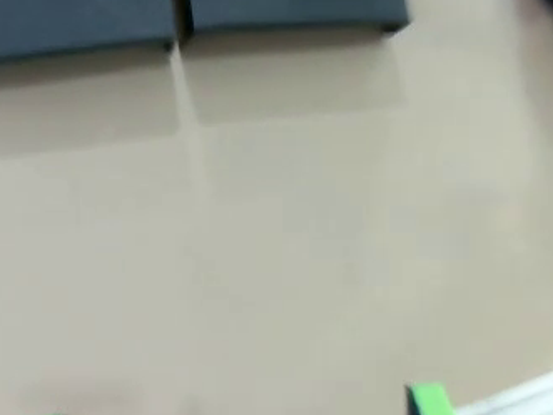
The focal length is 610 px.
How far does the camera sit from the spot at pixel (55,374), in cm? No need to be exact. Spell it out.
=> Forty-five centimetres.
Camera distance of the spot at pixel (507,220), in cm? No need to be exact. Spell it out.
=> Sixty centimetres.
I'd like the distance from the camera to the spot at pixel (129,114). [cm] No need to be exact. Spell it out.
=> Fifty-three centimetres.
how far between the spot at pixel (507,220) and the spot at pixel (129,114)
[cm] No need to be exact. Spell it out.
=> Thirty-nine centimetres.
I need to know: is the spot at pixel (62,66) over 100 centimetres from the camera? Answer yes or no.
=> No.
